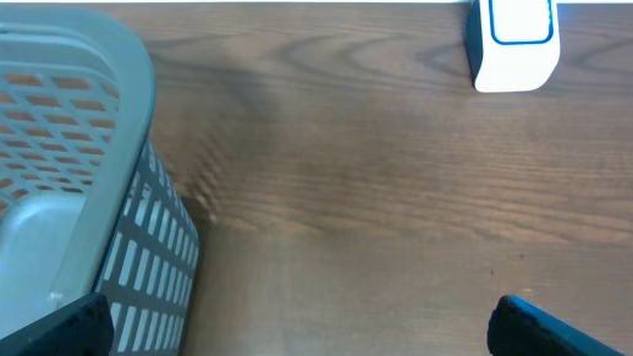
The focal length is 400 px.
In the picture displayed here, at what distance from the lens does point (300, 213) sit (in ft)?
1.52

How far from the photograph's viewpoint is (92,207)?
17.0 cm

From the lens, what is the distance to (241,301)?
0.42 m

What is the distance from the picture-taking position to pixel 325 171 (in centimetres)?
48.4

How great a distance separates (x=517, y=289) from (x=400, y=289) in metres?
0.12

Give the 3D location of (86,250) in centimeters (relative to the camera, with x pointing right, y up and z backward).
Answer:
(-9.8, -3.1, -16.3)

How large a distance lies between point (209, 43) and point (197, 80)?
0.07 m

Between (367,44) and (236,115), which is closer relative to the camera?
(236,115)

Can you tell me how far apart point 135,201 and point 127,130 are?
0.210 ft

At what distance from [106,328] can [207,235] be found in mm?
367

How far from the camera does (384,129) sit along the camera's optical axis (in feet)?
1.66

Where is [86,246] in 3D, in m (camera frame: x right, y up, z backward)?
(-0.098, -0.029, -0.163)

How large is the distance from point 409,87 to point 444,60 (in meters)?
0.07

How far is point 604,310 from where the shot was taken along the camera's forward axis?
16.44 inches

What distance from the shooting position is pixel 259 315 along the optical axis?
420 mm

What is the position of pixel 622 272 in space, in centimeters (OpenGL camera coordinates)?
(32.3, -10.0, -43.2)

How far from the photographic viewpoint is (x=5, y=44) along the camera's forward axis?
0.22 m

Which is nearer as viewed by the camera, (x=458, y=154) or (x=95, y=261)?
(x=95, y=261)

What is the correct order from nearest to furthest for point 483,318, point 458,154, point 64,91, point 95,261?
point 95,261 < point 64,91 < point 483,318 < point 458,154

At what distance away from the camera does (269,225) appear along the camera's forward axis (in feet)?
1.50

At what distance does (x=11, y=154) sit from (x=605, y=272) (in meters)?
0.61

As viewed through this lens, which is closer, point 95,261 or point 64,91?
point 95,261

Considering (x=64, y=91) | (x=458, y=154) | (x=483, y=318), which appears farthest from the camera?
(x=458, y=154)
